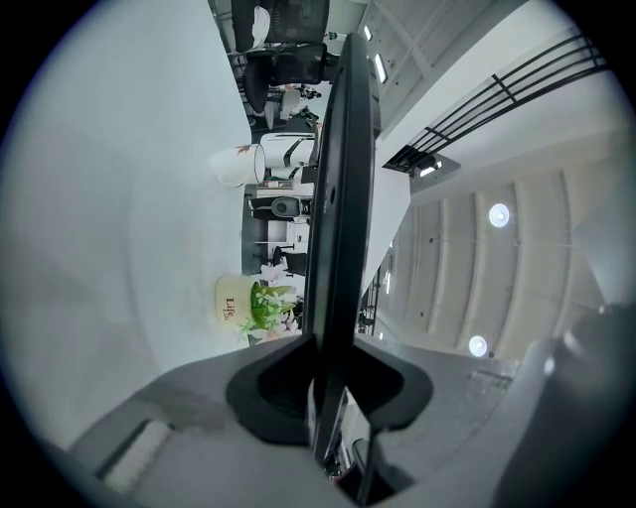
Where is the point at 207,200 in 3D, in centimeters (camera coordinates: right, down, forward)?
(-21.1, -10.5, 22.6)

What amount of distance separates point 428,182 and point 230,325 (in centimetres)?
583.6

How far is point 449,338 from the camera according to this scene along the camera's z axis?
390.3 cm

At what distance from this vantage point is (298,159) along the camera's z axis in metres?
1.961

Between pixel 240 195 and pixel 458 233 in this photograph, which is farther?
pixel 458 233

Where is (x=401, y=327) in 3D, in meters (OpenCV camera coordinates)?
(3.555, 3.138, 5.873)

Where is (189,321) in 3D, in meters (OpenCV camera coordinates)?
(-0.212, 0.103, 0.181)

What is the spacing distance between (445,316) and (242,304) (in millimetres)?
6406

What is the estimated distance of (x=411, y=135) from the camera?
76.96 inches

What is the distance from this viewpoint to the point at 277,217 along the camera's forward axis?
2.401 meters

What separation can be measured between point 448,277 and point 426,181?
3.428 m

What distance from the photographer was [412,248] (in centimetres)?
606.7

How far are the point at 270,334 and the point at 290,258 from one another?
2.812m

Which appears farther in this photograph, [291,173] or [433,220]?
[433,220]

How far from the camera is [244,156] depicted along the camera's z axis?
0.679 ft

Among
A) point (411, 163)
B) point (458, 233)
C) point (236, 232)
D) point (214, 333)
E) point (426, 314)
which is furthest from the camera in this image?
point (426, 314)

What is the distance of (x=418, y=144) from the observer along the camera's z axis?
7.742ft

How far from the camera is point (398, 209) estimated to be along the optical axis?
3388 mm

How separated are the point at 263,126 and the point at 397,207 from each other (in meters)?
3.241

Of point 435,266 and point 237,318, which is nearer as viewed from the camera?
point 237,318

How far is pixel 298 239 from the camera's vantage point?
10.196 feet

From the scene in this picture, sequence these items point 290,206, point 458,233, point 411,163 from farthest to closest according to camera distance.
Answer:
point 458,233 > point 411,163 > point 290,206

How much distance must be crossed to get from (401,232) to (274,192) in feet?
20.842
